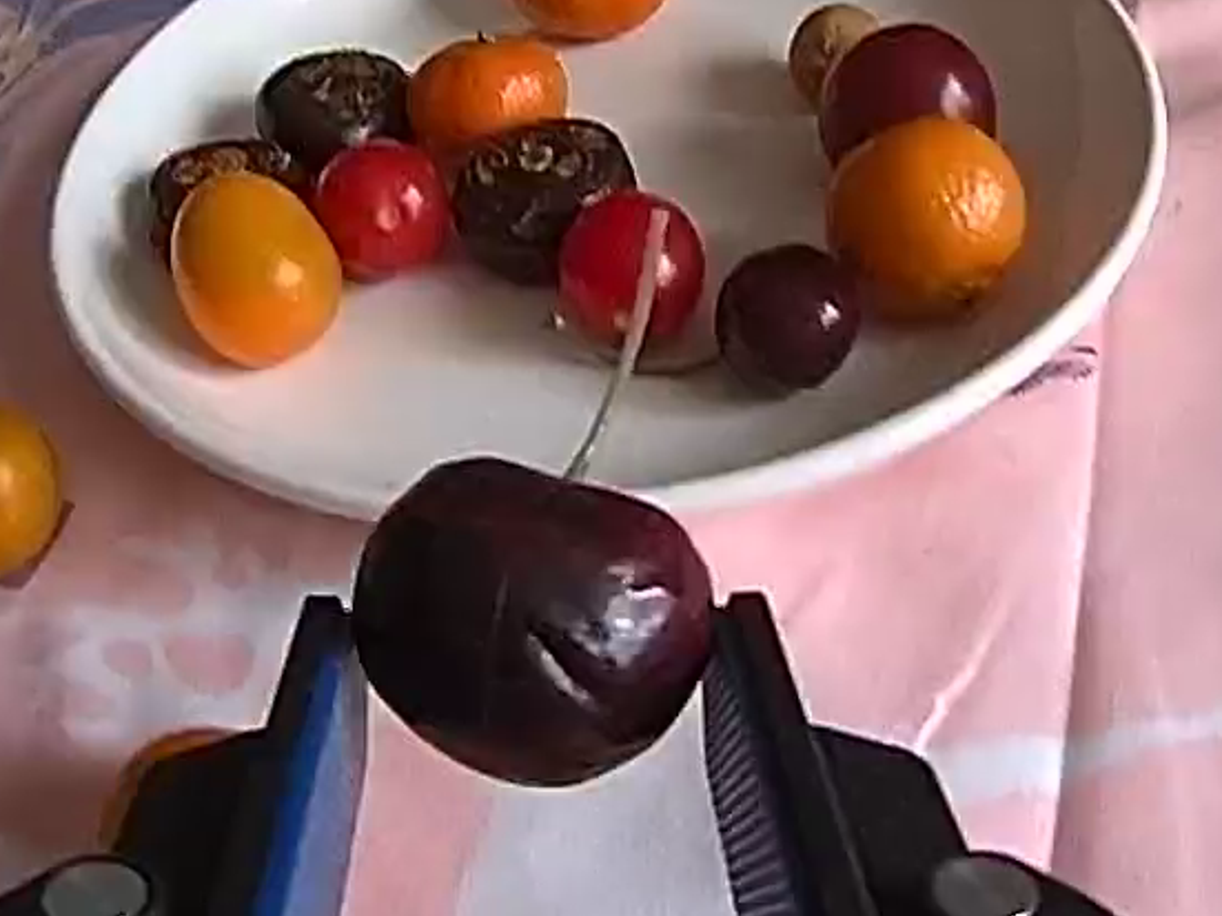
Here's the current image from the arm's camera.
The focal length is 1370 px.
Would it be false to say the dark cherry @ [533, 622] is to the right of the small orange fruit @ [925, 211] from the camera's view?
yes
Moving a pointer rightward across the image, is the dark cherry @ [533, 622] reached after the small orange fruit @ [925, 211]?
no
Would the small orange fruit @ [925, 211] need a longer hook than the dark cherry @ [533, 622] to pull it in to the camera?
yes
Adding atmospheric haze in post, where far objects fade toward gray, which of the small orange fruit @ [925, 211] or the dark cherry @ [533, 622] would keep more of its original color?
the dark cherry
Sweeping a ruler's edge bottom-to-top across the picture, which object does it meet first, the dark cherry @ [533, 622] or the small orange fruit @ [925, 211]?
the dark cherry
